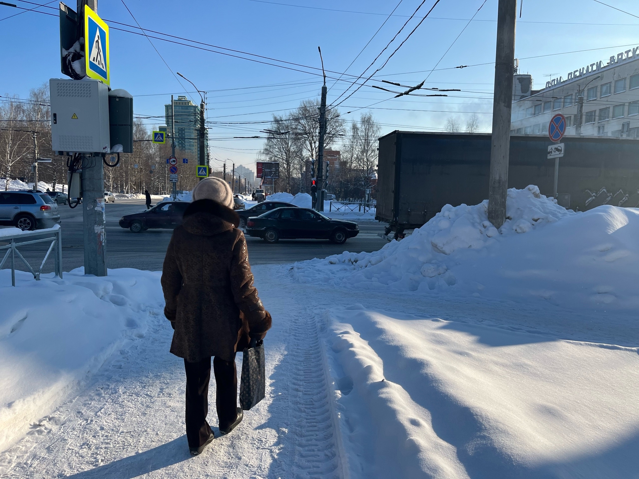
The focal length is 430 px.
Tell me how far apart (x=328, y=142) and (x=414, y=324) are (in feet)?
182

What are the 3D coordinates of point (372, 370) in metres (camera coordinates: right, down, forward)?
(0.46, 1.16, 3.81)

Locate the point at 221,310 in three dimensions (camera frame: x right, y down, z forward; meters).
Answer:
(-0.63, 0.46, 2.78)

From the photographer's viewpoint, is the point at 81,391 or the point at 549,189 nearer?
the point at 81,391

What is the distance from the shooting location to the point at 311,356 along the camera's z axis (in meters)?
4.75

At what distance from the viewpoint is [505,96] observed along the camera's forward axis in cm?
884

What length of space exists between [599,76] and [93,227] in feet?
184

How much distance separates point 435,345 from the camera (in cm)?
464

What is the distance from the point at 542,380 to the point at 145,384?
11.4ft

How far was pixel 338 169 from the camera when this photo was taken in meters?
77.6

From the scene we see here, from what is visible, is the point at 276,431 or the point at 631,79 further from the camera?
the point at 631,79

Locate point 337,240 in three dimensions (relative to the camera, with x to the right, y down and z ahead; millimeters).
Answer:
(723, 45, 17266)

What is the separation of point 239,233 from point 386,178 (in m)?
12.9

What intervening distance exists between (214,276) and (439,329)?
11.5 feet

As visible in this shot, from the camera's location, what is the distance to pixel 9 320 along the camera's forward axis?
3818mm

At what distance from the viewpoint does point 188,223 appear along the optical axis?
270 cm

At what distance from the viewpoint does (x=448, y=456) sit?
2525mm

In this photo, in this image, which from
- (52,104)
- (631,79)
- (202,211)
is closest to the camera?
(202,211)

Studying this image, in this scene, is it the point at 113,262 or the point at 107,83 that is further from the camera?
the point at 113,262

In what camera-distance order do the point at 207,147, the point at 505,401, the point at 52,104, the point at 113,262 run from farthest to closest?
the point at 207,147 > the point at 113,262 > the point at 52,104 > the point at 505,401

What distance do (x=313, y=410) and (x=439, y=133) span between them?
12.1 meters

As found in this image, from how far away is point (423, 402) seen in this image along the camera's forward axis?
3.21 metres

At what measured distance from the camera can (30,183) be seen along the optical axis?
68.9 metres
